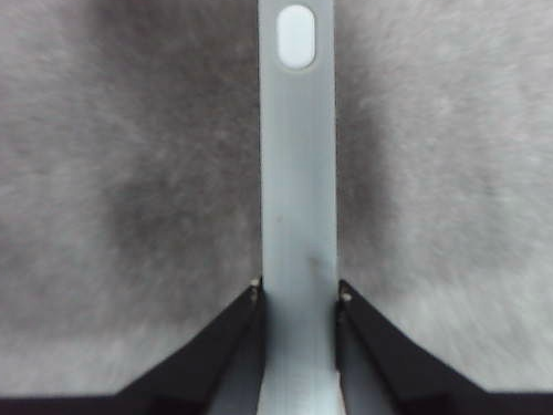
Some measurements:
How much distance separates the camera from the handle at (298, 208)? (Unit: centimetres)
11.8 centimetres

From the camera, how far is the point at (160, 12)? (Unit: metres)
0.181 metres

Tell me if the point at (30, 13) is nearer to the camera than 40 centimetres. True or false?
True

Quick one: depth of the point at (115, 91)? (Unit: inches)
6.9 inches

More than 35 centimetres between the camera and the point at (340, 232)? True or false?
False

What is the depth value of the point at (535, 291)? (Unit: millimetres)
185 millimetres

